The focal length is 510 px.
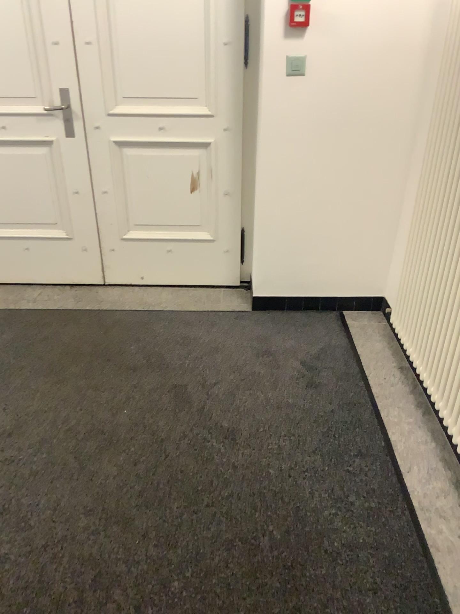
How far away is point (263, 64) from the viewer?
7.71 feet

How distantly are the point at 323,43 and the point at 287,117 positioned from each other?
1.15 ft

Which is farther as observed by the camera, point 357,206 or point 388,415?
point 357,206

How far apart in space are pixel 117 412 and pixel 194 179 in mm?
1399

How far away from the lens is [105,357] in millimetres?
2533

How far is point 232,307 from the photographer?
2.99 metres

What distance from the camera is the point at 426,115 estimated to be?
2.05 meters

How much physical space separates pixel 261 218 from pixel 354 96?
0.74 meters

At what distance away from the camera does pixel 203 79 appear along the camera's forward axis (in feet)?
8.68

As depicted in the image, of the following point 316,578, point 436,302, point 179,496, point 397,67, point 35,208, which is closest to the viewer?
point 316,578

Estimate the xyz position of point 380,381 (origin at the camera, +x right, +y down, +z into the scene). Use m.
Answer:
(0.70, 0.37, 2.35)

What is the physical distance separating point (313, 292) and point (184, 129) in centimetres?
116

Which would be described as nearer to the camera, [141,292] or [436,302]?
[436,302]

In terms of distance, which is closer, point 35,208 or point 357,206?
point 357,206

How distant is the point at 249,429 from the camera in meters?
2.08

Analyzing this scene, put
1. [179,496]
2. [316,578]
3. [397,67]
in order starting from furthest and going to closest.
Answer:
[397,67]
[179,496]
[316,578]

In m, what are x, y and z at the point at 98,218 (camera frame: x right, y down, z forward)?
(-0.77, -0.48, 3.00)

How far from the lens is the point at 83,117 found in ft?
8.98

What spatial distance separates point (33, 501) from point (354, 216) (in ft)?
6.52

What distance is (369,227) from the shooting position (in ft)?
8.93

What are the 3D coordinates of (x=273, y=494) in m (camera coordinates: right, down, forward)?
(0.15, 0.68, 1.78)

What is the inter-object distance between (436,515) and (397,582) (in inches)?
12.0

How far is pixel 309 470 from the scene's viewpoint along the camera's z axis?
1882 millimetres
